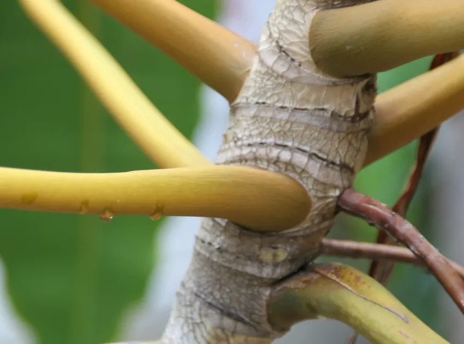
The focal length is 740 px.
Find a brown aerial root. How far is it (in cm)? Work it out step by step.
Location: (410, 189)
Opposite edges: (379, 280), (454, 51)
Apparent size = √((454 − 379)² + (280 − 51)²) = 241 px
Actual size ≈ 11.0 cm
Distance from the camera = focal length × actual size / apparent size = 740 × 11.0 / 241 = 33.8 cm
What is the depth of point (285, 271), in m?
0.299
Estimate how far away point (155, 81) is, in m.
0.448
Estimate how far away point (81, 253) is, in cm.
45.7
